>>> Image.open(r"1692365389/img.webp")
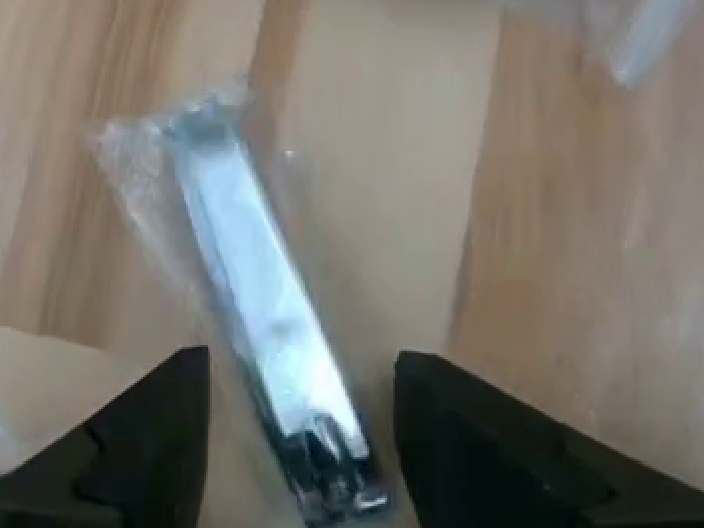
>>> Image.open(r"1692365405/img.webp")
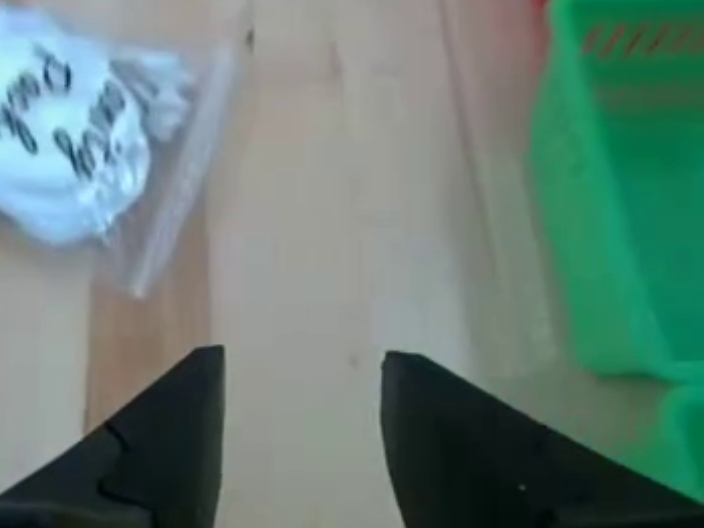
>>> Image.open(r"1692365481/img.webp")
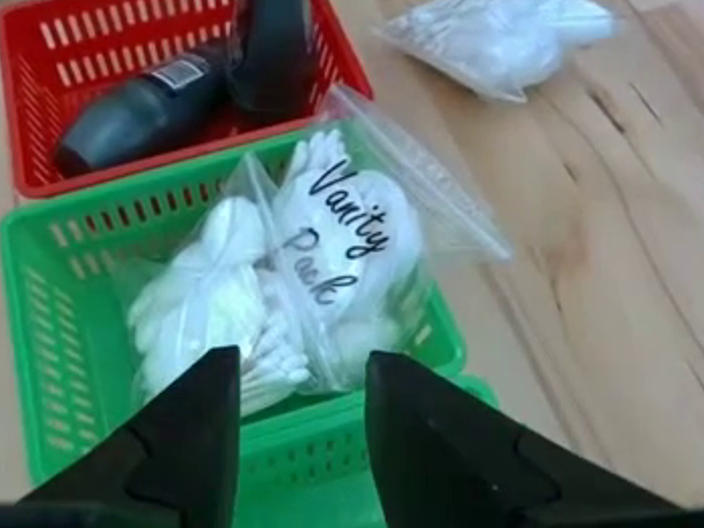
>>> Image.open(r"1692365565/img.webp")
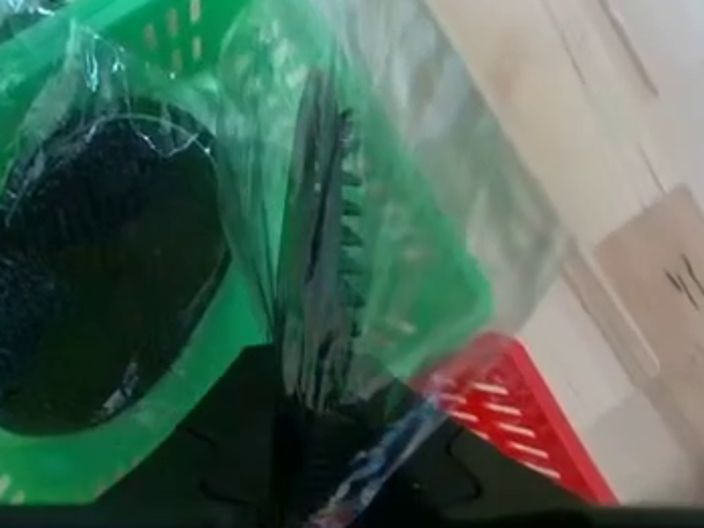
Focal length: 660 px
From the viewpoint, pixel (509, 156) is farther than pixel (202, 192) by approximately 0.073 m.
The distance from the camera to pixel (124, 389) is 0.175 m.
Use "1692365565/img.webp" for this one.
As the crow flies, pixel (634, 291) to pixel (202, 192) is 0.165 m.
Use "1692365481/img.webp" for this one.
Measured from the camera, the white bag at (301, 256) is 0.242 m away.
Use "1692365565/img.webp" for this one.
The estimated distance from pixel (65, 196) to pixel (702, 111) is 0.225 m.
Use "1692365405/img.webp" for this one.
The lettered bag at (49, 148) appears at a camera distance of 0.190 m.
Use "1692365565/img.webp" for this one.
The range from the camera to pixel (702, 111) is 0.258 m.
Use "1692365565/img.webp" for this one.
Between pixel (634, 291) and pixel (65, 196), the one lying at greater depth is pixel (634, 291).
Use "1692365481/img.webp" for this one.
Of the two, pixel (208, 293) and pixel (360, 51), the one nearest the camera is pixel (208, 293).
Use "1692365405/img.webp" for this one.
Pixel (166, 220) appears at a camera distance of 0.215 m.
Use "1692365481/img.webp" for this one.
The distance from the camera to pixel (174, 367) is 0.235 m.
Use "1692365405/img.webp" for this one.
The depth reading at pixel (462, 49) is 0.257 m.
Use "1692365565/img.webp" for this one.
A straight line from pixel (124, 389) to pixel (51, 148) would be 0.072 m long.
